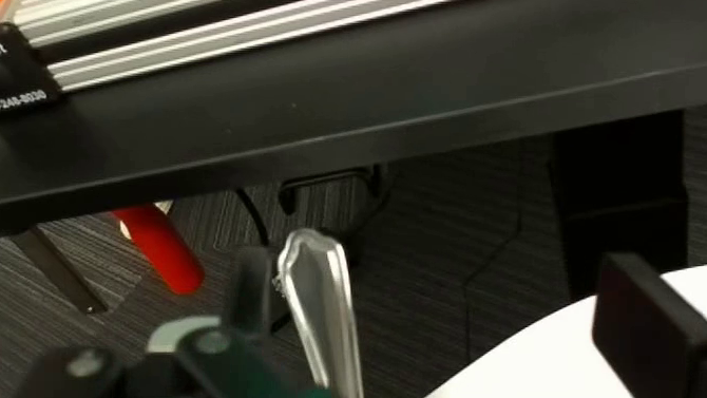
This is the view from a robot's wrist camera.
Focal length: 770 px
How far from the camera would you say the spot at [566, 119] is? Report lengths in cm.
Around 23.6 cm

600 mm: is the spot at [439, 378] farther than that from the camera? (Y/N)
Y

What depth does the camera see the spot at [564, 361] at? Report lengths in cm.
Around 27.6 cm

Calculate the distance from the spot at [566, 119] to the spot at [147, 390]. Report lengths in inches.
Around 6.4 in

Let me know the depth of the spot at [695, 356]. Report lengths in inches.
Around 5.1 in

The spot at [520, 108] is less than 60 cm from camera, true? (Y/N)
Y

